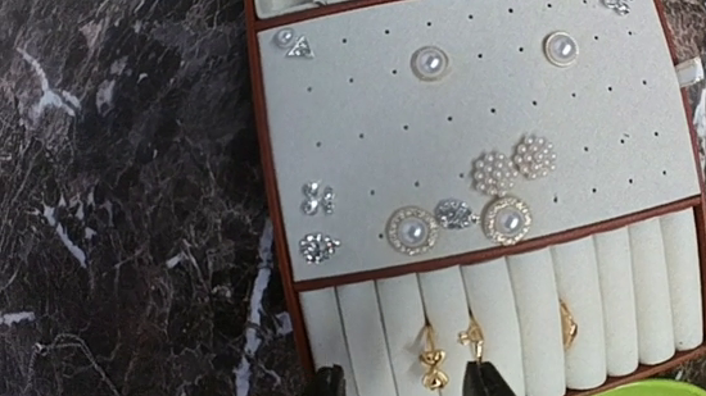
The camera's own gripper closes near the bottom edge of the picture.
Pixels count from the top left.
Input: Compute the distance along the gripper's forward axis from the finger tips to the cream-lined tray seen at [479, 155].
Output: 6.4 cm
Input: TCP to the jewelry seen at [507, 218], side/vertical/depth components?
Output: right 3.3 cm / up 1.2 cm / forward 5.3 cm
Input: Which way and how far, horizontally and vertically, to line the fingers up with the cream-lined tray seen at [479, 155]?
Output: right 2.4 cm / up 2.9 cm
